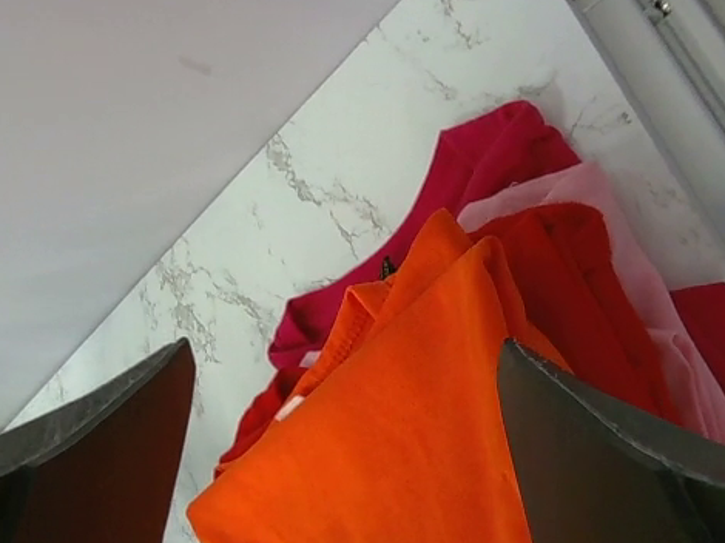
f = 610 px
Could you work out the distance between point <369, 508> and point <409, 526> in cm? Return JSON.

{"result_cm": 2}

Could you work out the distance between point <121, 30> and the orange shirt at <401, 505> in cm? Return JSON.

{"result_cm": 25}

Could you work out the distance between point <195, 431> and point <461, 167> in cm? Return JSON.

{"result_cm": 31}

Could you work out the distance between point <349, 142> and point <193, 343> in cm? Return JSON.

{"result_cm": 21}

